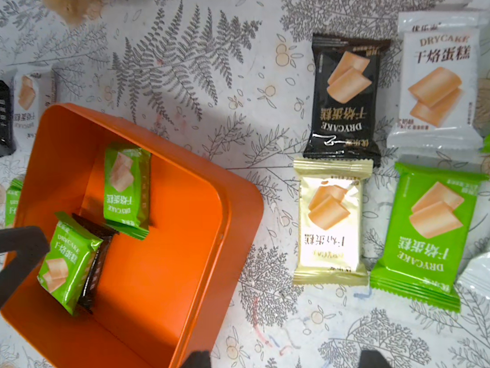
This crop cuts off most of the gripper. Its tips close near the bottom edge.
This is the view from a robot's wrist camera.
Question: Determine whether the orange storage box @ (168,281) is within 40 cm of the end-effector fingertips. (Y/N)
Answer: Y

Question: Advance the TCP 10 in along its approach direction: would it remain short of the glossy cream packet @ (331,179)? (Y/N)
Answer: N

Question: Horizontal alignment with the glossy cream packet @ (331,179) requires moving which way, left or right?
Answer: right

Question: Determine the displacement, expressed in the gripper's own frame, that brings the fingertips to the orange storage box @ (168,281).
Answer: 10.6 cm to the left / 9.5 cm down / 14.6 cm forward

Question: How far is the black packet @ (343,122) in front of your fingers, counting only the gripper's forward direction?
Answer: 13.9 cm

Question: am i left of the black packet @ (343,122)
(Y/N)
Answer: Y

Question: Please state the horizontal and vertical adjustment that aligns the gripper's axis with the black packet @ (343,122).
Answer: 3.8 cm to the right / 4.0 cm up

